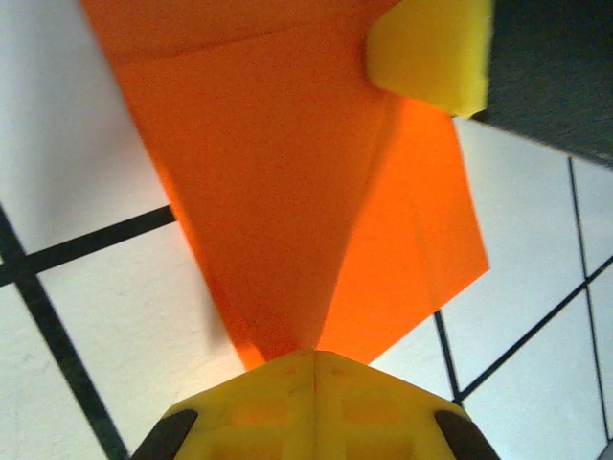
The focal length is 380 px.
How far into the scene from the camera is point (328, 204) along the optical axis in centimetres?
10.5

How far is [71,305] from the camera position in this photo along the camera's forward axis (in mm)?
76

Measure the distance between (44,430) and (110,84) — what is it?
71 mm

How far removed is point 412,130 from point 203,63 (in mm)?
66

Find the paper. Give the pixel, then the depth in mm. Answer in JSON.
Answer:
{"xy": [288, 183], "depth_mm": 98}

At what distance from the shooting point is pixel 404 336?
4.89 inches

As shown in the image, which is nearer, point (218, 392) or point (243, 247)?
point (218, 392)

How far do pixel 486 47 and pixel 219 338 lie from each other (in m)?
0.09

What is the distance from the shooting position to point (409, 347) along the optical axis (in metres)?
0.13

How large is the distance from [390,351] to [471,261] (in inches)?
1.85

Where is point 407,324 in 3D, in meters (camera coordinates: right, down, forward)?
(0.034, 0.030, 0.124)

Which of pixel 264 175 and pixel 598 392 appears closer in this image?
pixel 264 175

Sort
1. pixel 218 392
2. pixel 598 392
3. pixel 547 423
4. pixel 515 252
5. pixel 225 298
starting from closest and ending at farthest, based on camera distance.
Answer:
pixel 218 392
pixel 225 298
pixel 515 252
pixel 547 423
pixel 598 392

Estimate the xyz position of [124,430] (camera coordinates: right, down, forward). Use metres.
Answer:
(-0.040, 0.044, 0.083)

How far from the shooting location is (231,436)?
0.192 feet

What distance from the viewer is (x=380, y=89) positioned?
0.11m

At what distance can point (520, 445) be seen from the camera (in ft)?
0.54

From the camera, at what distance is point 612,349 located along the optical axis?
0.20m
